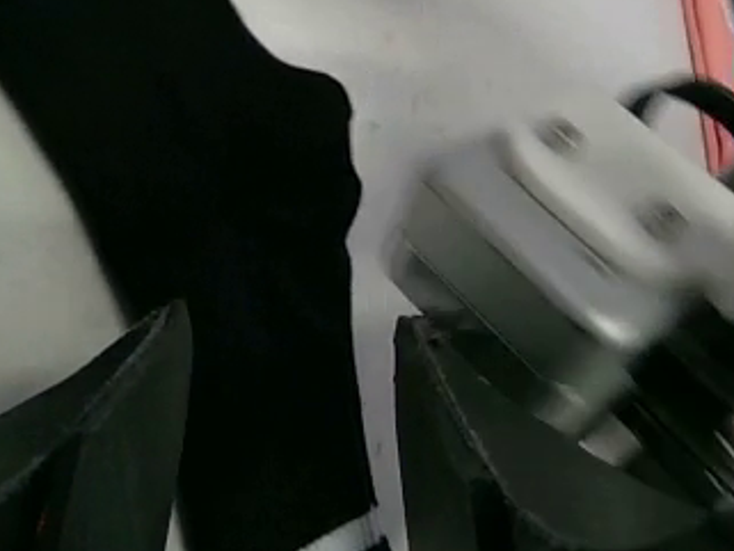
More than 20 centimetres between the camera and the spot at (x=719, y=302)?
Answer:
No.
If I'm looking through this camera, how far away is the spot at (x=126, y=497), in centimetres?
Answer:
10.4 centimetres.
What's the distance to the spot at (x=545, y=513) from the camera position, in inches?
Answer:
2.9 inches.
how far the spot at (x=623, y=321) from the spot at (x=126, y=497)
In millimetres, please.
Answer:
65 millimetres.
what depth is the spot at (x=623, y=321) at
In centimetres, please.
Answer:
11.6 centimetres.
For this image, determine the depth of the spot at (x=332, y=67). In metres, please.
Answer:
0.294 metres.
